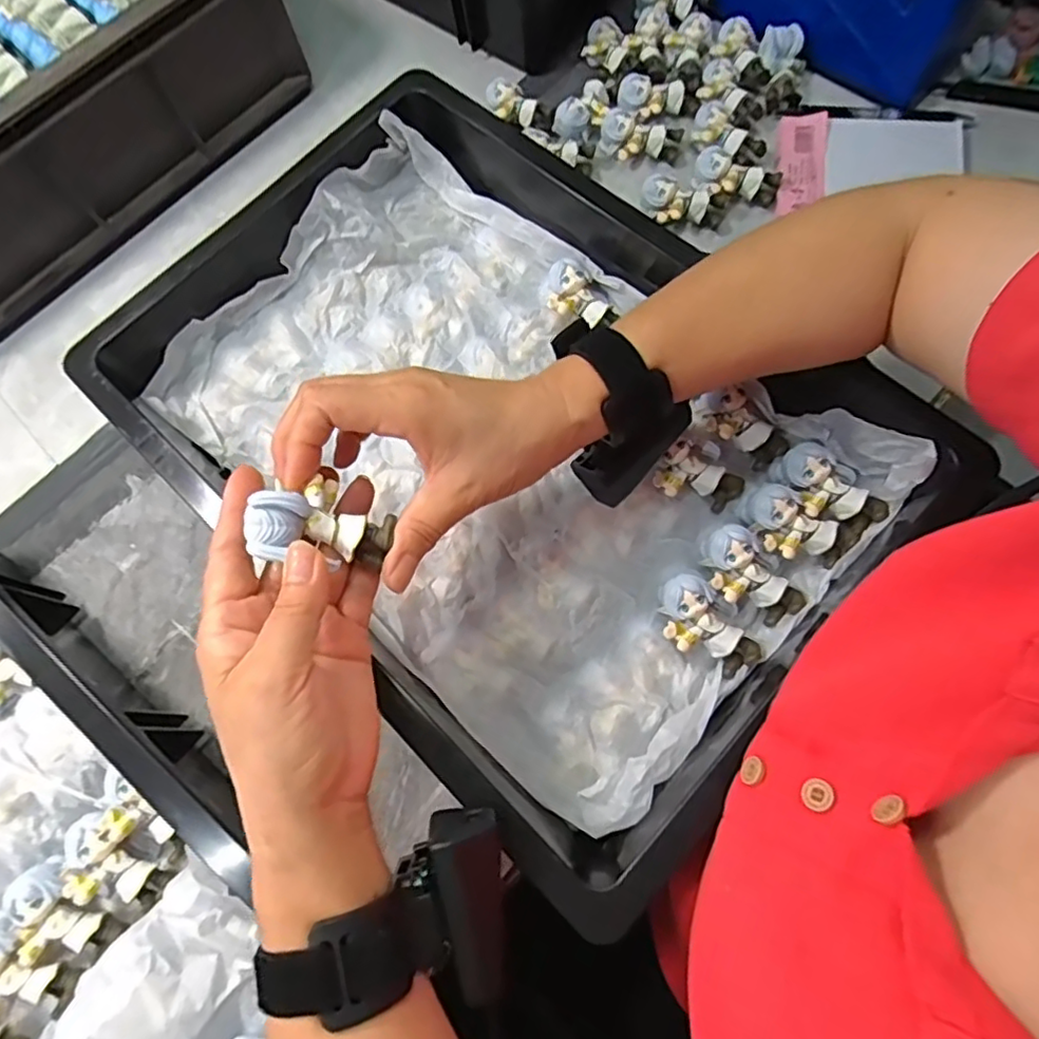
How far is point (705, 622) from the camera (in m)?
0.341
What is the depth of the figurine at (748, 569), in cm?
35.6
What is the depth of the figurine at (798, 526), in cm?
35.8
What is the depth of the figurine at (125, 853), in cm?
33.6
